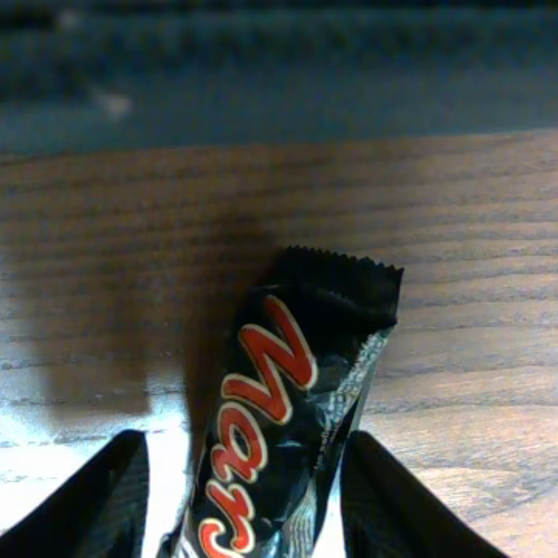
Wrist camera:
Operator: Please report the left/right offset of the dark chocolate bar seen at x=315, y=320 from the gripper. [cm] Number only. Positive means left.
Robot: -1.3
